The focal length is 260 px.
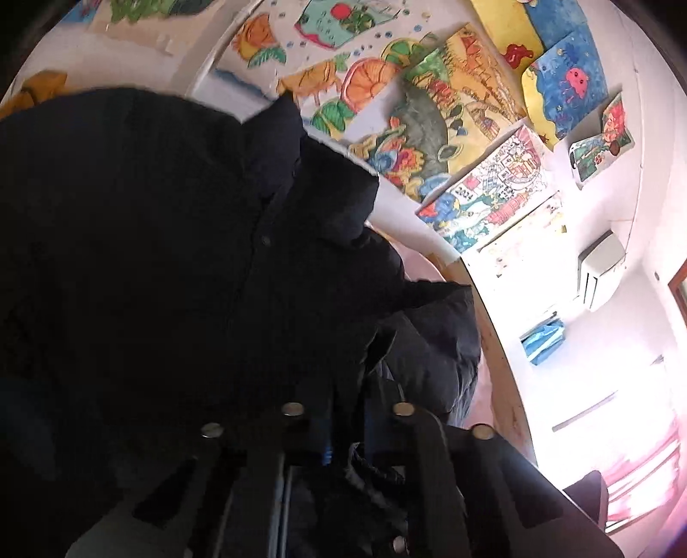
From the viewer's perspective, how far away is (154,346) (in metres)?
0.145

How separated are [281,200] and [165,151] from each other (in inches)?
5.90

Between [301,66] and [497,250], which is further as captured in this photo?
[497,250]

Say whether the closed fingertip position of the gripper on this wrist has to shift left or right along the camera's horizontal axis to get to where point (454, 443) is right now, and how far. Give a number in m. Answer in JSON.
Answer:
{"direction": "right", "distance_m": 0.033}

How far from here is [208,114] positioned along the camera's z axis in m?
0.196

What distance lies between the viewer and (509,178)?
0.535m

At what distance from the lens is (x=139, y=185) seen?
0.499 ft

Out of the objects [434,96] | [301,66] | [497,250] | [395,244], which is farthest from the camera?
[497,250]

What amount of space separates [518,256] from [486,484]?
100.3cm

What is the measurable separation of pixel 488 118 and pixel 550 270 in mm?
923

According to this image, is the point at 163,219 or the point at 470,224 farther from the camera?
the point at 470,224

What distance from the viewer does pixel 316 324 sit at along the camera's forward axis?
0.919 ft

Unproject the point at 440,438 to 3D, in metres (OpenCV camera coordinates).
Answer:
(0.027, 0.043, 0.065)

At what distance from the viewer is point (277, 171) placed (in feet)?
0.873

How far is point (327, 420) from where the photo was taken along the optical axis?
7.7 centimetres

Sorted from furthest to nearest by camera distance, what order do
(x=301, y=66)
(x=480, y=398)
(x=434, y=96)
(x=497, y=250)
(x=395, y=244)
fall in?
(x=497, y=250)
(x=395, y=244)
(x=480, y=398)
(x=434, y=96)
(x=301, y=66)

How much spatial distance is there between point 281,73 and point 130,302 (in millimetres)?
369

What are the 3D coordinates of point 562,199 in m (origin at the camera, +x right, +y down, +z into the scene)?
(0.699, -0.299, 0.610)

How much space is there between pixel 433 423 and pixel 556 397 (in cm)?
287.2

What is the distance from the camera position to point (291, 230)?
0.304 m

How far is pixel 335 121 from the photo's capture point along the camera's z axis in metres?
0.383

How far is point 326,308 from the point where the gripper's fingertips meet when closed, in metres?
0.174

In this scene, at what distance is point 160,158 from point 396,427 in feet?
0.853

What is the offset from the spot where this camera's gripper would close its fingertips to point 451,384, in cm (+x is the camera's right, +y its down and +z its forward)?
(8.5, 4.3, 6.6)

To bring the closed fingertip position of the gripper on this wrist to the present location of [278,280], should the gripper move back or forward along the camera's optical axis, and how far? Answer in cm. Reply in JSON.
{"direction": "forward", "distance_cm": 13.5}

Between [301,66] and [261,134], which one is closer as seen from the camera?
[261,134]

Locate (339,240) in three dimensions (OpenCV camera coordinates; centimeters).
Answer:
(-1.2, -6.9, 35.2)
